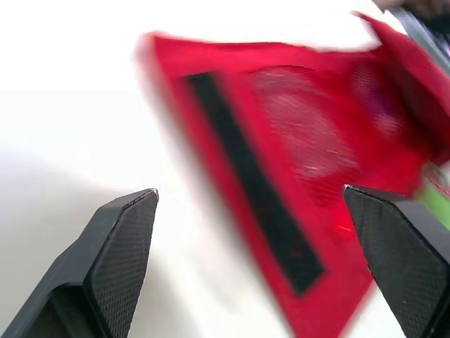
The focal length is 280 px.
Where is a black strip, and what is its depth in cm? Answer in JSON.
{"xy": [302, 267], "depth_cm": 13.4}
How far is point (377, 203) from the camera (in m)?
0.079
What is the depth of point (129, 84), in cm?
13.6
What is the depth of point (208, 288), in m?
0.111
